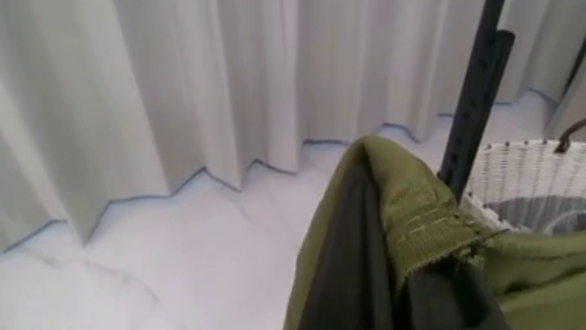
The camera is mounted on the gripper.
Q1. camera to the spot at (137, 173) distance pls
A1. approx. 51.7 inches

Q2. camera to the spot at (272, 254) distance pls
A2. approx. 49.7 inches

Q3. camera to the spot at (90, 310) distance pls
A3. approx. 45.4 inches

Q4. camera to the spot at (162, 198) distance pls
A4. approx. 55.0 inches

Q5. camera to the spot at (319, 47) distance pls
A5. approx. 50.1 inches

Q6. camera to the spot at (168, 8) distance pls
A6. approx. 42.8 inches

